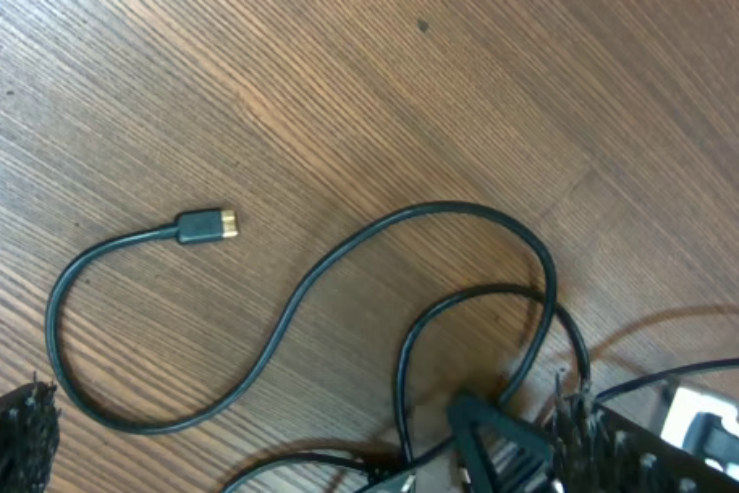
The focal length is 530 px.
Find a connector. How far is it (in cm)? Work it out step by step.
Pixel: (202, 225)
Endpoints: (177, 229), (236, 222)
Span in pixels = √((236 - 177)² + (229 - 222)²) = 59 px
True span ≈ 2.7 cm
Depth = focal length × true span / span in pixels = 530 × 2.7 / 59 = 24.3 cm
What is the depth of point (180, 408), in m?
0.273
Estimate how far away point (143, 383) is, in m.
0.265
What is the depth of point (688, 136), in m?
0.284
